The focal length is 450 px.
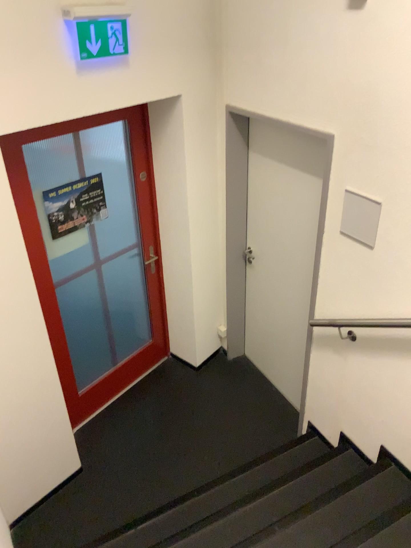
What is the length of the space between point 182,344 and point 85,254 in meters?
1.15

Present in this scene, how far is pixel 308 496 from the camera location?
7.46 ft

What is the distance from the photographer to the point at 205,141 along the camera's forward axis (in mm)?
2951

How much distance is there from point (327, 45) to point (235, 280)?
6.09 ft

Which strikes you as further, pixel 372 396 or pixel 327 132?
pixel 372 396

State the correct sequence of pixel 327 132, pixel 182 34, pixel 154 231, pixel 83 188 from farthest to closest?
pixel 154 231
pixel 83 188
pixel 182 34
pixel 327 132

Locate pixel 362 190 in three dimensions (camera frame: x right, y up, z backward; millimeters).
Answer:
(692, 341, -2002)

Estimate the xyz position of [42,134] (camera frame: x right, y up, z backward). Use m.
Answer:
(-0.74, 0.61, -2.08)

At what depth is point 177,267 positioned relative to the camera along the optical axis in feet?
10.9

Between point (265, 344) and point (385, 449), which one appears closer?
point (385, 449)

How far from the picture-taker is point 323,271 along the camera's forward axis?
2379mm

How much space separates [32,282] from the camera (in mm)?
2213

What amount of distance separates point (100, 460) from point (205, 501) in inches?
32.3

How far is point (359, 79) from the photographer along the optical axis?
186 centimetres

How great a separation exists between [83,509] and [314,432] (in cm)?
147

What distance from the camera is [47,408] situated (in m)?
2.53

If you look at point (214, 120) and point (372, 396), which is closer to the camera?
point (372, 396)

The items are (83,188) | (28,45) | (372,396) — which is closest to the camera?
(28,45)

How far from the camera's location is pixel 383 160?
6.07ft

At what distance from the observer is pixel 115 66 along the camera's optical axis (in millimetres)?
2211

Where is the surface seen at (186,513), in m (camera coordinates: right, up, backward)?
(-0.10, -1.33, -2.46)

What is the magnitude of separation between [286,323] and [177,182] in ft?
3.96

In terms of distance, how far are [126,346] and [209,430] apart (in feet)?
2.93
